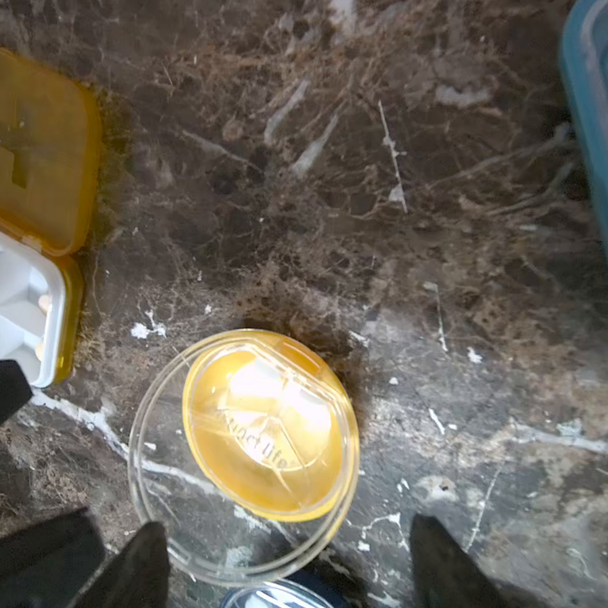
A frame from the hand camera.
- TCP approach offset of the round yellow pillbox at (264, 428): 7 cm
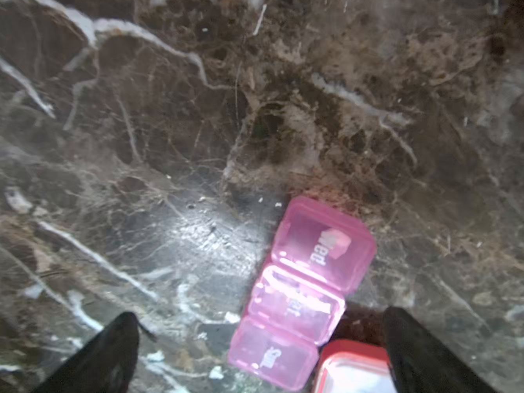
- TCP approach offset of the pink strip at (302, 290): 2 cm
